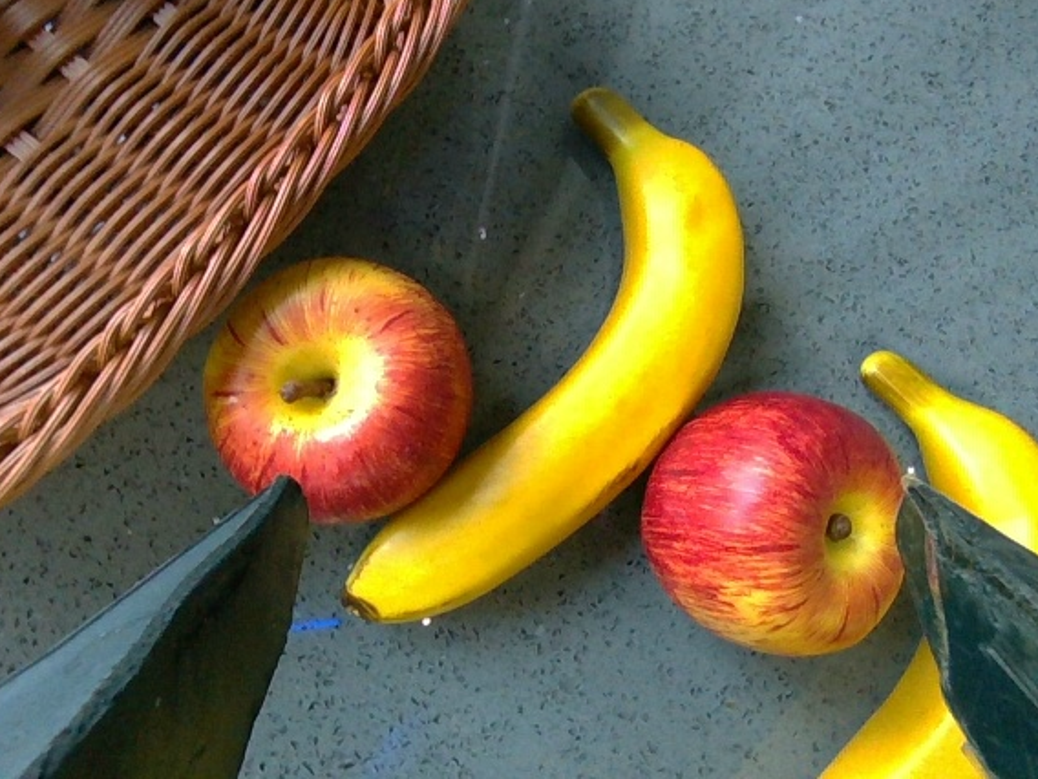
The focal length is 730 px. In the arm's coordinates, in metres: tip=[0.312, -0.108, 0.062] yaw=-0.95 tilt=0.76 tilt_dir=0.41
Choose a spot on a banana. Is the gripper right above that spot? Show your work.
Banana: at (512, 500)
Going straight down, the gripper lands at: (474, 503)
Gap right in the image: about 0.011 m
Gap up in the image: about 0.002 m
Image right, in the arm's axes = (cos(yaw), sin(yaw)) = (cos(-0.95), sin(-0.95)) = (0.582, -0.813)
Image up, in the arm's axes = (-sin(yaw), cos(yaw)) = (0.813, 0.582)
Move = gap right * image right + gap up * image up = 0.011 * (0.582, -0.813) + 0.002 * (0.813, 0.582) = (0.008, -0.008) m
Goal = tip + move = (0.312, -0.108) + (0.008, -0.008) = (0.320, -0.116) m
Distance to move = sqrt(0.008^2 + (-0.008)^2) = 0.011 m
Lined up (within 0.02 m)? 0.011 < 0.02, so yes
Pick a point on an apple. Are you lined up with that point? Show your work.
Apple: at (775, 490)
Going straight down, the gripper lands at: (474, 503)
Gap right in the image: about 0.072 m
Gap up in the image: about 0.005 m
Image right, in the arm's axes = (cos(yaw), sin(yaw)) = (cos(-0.95), sin(-0.95)) = (0.582, -0.813)
Image up, in the arm's axes = (-sin(yaw), cos(yaw)) = (0.813, 0.582)
Move = gap right * image right + gap up * image up = 0.072 * (0.582, -0.813) + 0.005 * (0.813, 0.582) = (0.046, -0.056) m
Goal = tip + move = (0.312, -0.108) + (0.046, -0.056) = (0.358, -0.164) m
Distance to move = sqrt(0.046^2 + (-0.056)^2) = 0.072 m
Lined up (within 0.02 m)? 0.072 >= 0.02, so no
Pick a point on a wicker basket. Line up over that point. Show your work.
Wicker basket: at (170, 70)
Going straight down, the gripper lands at: (474, 503)
Gap right in the image: about -0.104 m
Gap up in the image: about 0.141 m
Image right, in the arm's axes = (cos(yaw), sin(yaw)) = (cos(-0.95), sin(-0.95)) = (0.582, -0.813)
Image up, in the arm's axes = (-sin(yaw), cos(yaw)) = (0.813, 0.582)
Move = gap right * image right + gap up * image up = -0.104 * (0.582, -0.813) + 0.141 * (0.813, 0.582) = (0.054, 0.167) m
Goal = tip + move = (0.312, -0.108) + (0.054, 0.167) = (0.366, 0.059) m
Distance to move = sqrt(0.054^2 + 0.167^2) = 0.176 m
Lined up already (within 0.02 m)? 0.176 >= 0.02, so no
